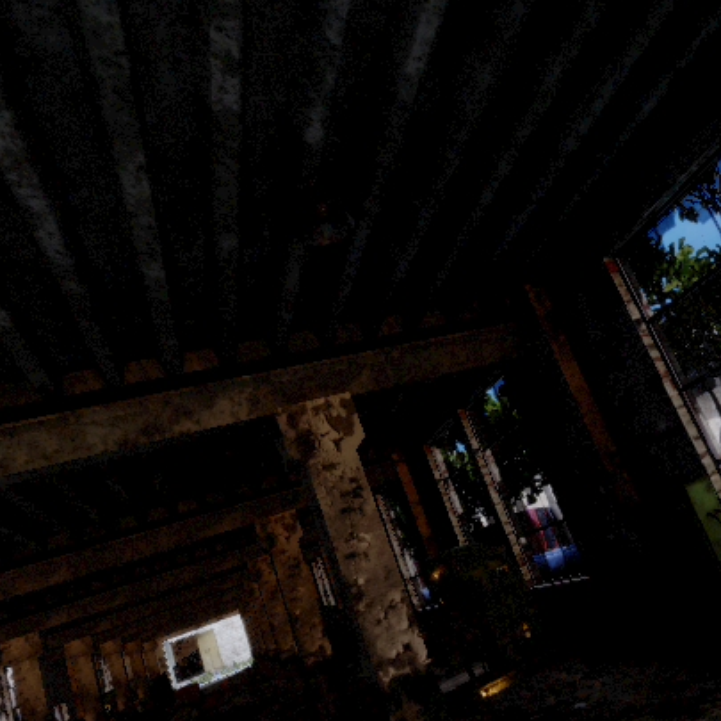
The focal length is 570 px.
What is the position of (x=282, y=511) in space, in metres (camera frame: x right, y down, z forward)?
(-1.53, 3.16, 11.59)

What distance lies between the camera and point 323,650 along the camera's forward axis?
10385 millimetres

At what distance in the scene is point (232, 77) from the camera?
325 centimetres

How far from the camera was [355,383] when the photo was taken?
6471 millimetres

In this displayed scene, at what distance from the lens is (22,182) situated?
347cm

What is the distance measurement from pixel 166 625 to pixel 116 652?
20.8 feet

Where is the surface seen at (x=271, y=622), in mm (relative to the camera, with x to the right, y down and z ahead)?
(-2472, 7537, 15849)

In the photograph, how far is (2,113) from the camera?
3.10m

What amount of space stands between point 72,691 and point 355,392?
103 feet

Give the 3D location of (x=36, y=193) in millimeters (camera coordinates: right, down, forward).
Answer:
(-1733, -869, 3559)

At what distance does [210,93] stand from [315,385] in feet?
11.4

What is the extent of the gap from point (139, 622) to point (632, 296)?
26753 millimetres

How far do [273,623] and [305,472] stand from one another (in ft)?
38.9

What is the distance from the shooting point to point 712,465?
4979 millimetres

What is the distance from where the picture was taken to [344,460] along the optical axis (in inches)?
234

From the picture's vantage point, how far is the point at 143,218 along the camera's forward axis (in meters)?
3.95

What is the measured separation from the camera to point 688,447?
5.11 metres
